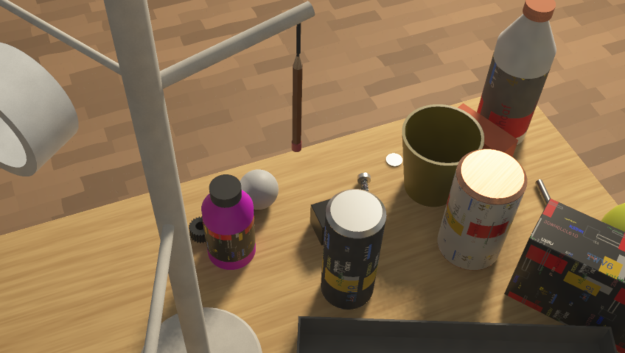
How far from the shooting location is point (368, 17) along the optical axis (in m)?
2.154

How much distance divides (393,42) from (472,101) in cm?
119.6

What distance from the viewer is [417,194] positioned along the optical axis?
814 mm

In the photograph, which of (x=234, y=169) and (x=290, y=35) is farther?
(x=290, y=35)

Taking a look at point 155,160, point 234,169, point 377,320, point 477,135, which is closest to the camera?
point 155,160

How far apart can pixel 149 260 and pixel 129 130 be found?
1.141m

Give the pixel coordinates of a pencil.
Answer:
(297, 104)

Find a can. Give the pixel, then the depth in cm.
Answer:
[351, 248], 65.3 cm

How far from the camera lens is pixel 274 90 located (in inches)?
77.13

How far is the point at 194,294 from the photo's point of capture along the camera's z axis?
0.583 metres

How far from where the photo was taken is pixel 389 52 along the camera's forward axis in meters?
2.063

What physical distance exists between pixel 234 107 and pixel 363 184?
1.133m

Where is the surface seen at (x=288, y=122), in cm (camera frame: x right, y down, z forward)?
(-6.0, -13.6, 189.1)

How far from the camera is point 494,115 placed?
85.0cm

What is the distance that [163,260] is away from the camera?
48.4 centimetres

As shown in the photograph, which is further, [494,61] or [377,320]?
[494,61]

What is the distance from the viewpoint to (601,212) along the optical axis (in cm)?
82.6

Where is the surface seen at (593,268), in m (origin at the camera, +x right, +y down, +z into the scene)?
(0.247, 0.081, 0.662)

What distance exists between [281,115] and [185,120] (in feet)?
0.795
